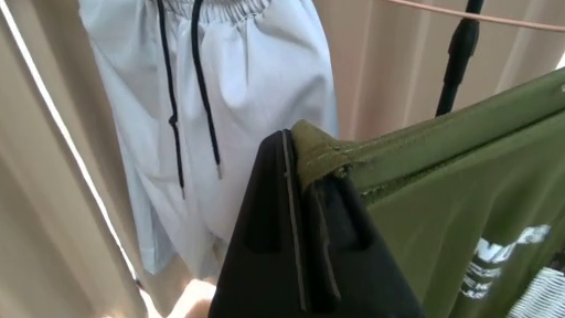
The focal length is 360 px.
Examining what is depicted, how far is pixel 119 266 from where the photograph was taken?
2.683 feet

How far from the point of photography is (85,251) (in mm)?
730

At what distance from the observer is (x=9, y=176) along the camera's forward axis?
58.3 centimetres

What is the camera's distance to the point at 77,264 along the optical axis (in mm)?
744

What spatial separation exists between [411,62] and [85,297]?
36.91 inches

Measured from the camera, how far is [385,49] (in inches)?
30.37

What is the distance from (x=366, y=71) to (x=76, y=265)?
75.6 cm

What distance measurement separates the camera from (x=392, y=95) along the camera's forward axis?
852 mm

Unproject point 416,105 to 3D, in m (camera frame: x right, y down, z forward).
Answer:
(0.332, -0.134, 0.907)

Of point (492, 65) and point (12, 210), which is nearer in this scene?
point (12, 210)

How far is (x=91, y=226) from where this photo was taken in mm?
697

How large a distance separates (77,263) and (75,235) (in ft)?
0.286

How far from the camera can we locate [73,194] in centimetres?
64.0

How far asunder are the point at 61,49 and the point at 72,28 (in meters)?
0.034

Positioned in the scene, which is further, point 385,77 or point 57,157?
point 385,77

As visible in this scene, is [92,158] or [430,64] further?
[430,64]

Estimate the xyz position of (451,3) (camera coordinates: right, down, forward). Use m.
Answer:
(0.365, -0.336, 0.785)

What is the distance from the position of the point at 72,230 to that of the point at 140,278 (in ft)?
0.854

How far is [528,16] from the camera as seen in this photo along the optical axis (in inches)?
34.94

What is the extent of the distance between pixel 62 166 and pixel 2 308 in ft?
1.217

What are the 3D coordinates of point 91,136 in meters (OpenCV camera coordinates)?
(-0.327, -0.039, 0.589)
